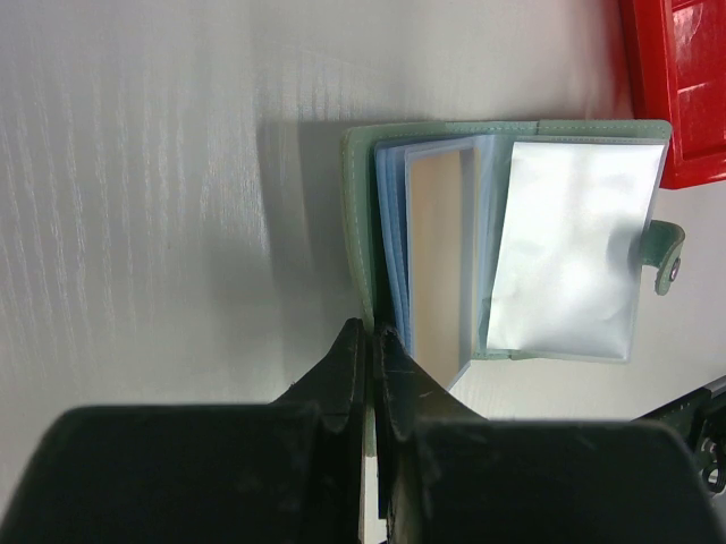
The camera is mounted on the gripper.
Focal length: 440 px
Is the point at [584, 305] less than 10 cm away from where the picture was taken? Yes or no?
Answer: no
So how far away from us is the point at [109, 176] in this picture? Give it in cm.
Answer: 11.3 cm
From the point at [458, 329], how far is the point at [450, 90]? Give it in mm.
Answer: 88 mm
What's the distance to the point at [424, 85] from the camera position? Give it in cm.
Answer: 15.1 cm
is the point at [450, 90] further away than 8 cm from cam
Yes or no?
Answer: yes
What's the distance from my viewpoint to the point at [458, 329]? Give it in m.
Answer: 0.171 m
